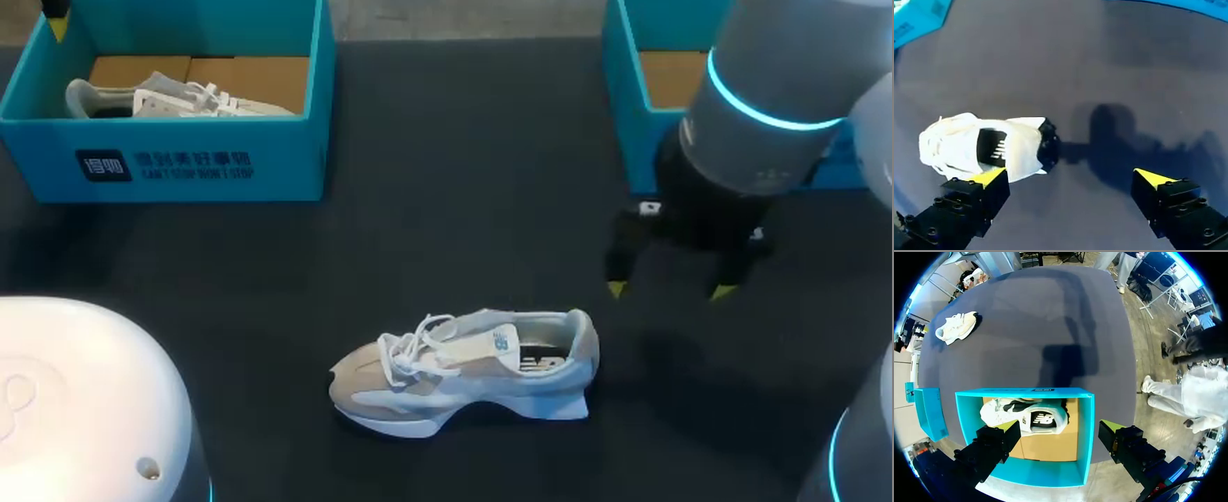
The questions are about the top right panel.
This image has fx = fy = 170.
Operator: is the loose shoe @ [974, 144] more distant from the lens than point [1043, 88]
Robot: nope
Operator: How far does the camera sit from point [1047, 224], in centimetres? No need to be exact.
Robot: 29 centimetres
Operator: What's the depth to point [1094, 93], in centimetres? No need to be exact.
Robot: 27 centimetres
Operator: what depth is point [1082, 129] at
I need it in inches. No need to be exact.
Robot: 11 inches
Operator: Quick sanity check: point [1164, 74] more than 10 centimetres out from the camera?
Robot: yep
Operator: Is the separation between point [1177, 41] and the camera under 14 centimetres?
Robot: nope
